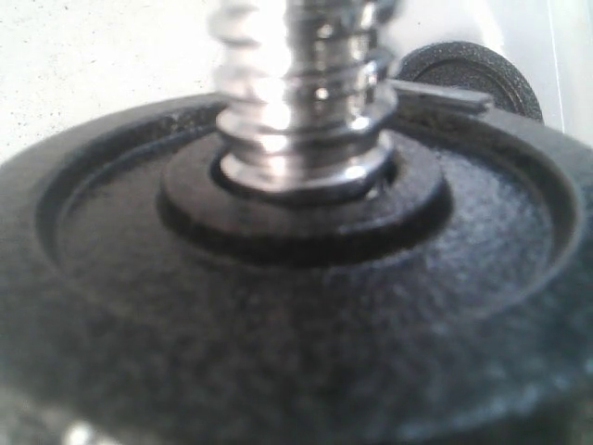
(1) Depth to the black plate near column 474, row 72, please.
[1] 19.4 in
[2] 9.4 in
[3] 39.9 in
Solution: [2] 9.4 in
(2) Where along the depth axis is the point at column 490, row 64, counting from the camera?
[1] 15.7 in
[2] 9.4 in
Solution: [2] 9.4 in
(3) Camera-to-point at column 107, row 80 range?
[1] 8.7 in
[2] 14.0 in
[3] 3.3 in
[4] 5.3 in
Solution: [1] 8.7 in
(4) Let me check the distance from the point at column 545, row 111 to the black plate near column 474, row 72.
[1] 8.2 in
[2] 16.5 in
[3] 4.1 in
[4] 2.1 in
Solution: [4] 2.1 in
